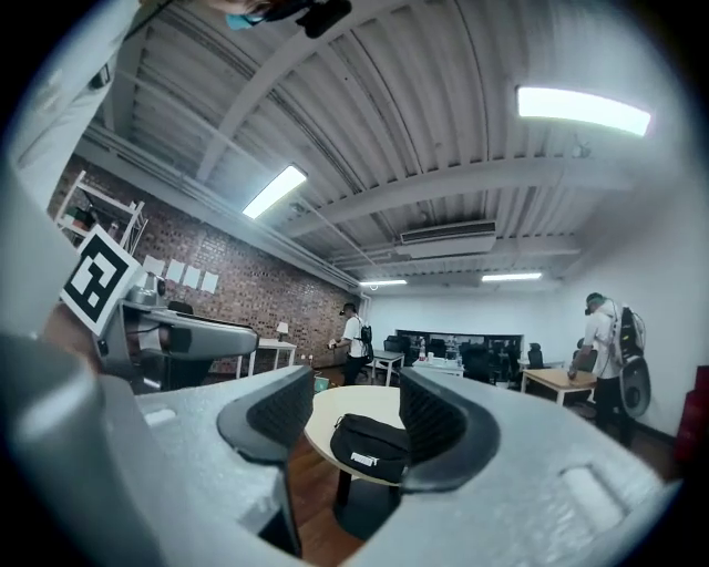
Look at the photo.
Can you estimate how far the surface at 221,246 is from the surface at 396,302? 4.69 m.
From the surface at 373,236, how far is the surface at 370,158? 1.60 m.
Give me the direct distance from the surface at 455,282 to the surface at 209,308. 5.22 m.
